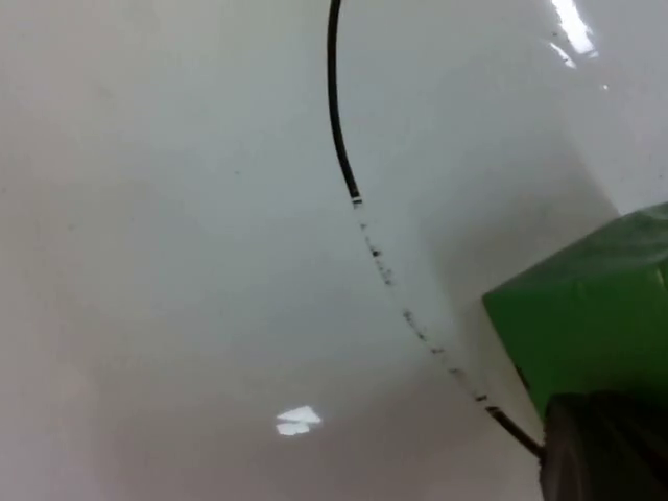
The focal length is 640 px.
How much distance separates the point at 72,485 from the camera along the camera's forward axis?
0.118 metres

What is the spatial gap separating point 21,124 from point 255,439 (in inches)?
3.05

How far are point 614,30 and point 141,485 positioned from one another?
16.8 cm

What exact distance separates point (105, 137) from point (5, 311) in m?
0.039

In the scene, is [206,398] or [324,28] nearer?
[206,398]

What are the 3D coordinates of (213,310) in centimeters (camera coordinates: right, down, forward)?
(-2.6, 1.0, 13.2)

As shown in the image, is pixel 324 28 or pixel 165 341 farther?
pixel 324 28

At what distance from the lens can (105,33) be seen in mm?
134

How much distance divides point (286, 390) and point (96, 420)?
37 millimetres

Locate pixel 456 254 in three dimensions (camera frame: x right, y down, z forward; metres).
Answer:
(0.028, -0.002, 0.153)

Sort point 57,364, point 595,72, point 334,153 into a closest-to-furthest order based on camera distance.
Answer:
point 57,364, point 334,153, point 595,72

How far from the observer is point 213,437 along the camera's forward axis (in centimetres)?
12.8

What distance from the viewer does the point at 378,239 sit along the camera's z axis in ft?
0.482

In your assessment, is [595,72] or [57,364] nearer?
[57,364]

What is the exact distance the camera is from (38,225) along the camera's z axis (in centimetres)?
12.4

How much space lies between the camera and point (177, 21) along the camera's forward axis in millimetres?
140

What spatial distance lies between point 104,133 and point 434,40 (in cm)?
8.3

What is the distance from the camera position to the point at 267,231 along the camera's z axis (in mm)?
138

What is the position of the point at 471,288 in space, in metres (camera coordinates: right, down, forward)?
(0.032, 0.006, 0.153)

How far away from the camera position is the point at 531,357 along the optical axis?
14.2cm

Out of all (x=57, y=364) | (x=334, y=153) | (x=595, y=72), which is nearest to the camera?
(x=57, y=364)

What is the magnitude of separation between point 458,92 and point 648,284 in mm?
74

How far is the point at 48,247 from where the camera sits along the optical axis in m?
0.124
